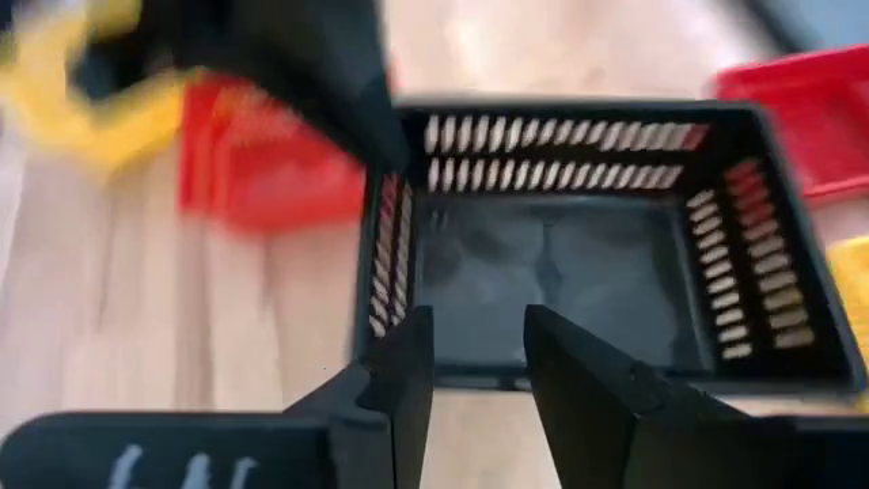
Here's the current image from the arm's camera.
how far is the top red perforated plastic basket seen at [809, 87] in front of gripper along the direction its pointing
28.9 cm.
Please say whether the top red perforated plastic basket seen at [809, 87] lies to the right of the robot's hand.
Yes.
lateral offset of the black basket seen at [611, 211] from the gripper fingers?
Right: 7.8 cm.
For the tool to point directly at the top red perforated plastic basket seen at [809, 87], does it move up or down in the camera picture?
Up.
How far is the skewed yellow basket seen at [849, 253] displaced sideways from the gripper fingers?
Right: 23.9 cm.
By how much should the gripper move forward to bring its tips level with the black basket seen at [611, 211]?
11.8 cm.
